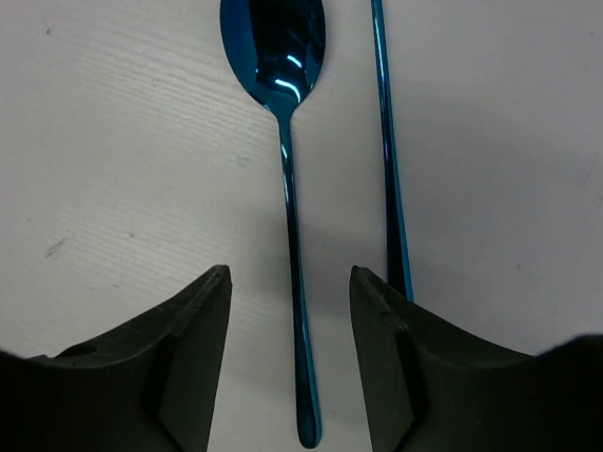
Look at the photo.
In the real scene, the spot at <485, 359> and the blue spoon seen at <285, 176> are separated by 12.3 centimetres, point to point.
Looking through the camera, the blue spoon seen at <285, 176> is about 17.6 centimetres away.
Comparing the spot at <487, 188> and the spot at <485, 359>, the more distant object is the spot at <487, 188>.
The z-distance from the camera to the spot at <484, 78> is 16.7 centimetres.
The spot at <19, 178> sits 17.9 centimetres from the camera.
